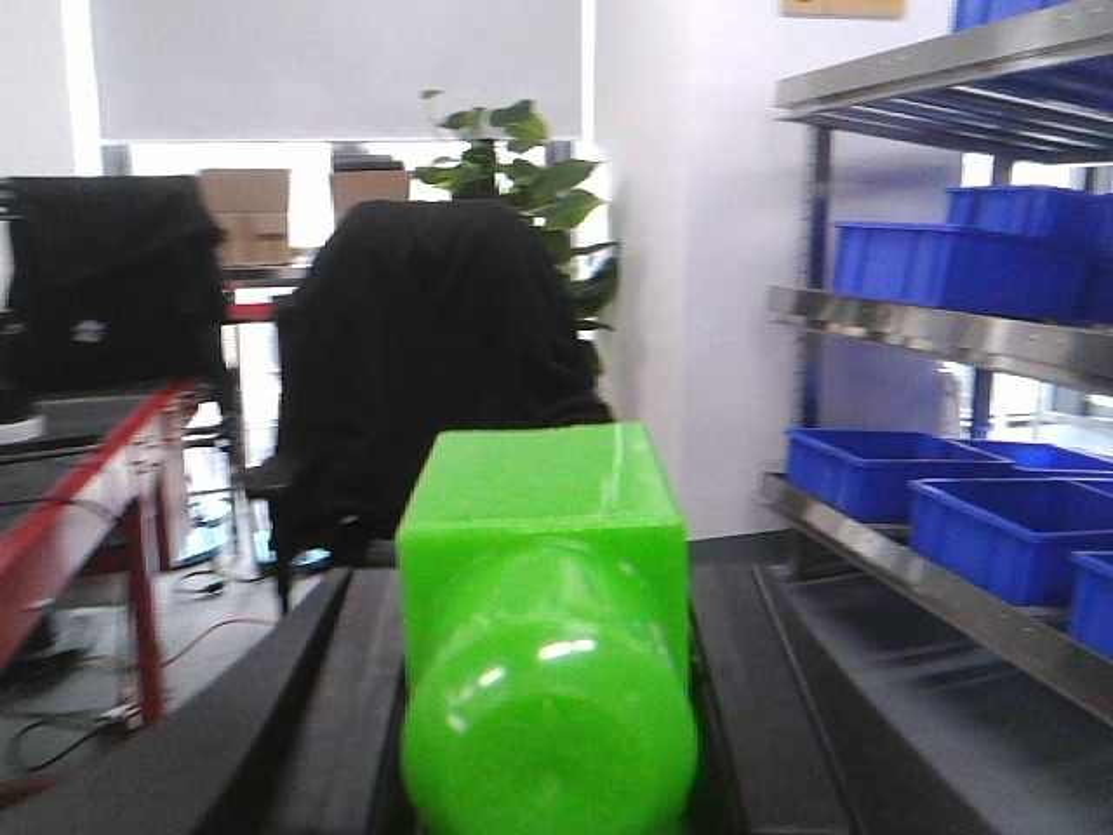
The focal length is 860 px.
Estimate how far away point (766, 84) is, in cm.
229.6
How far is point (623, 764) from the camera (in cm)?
7.5
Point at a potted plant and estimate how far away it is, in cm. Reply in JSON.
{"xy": [493, 169], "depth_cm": 270.1}
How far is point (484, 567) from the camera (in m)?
0.088
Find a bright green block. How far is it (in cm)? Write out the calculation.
Position in the image: (543, 552)
Edges: (407, 632), (687, 628)
Apparent size = sqrt((687 - 407)^2 + (632 - 628)^2) = 280 px
Actual size: about 2.9 cm
Distance from the camera = focal length * actual size / apparent size = 860 * 2.9 / 280 = 8.9 cm
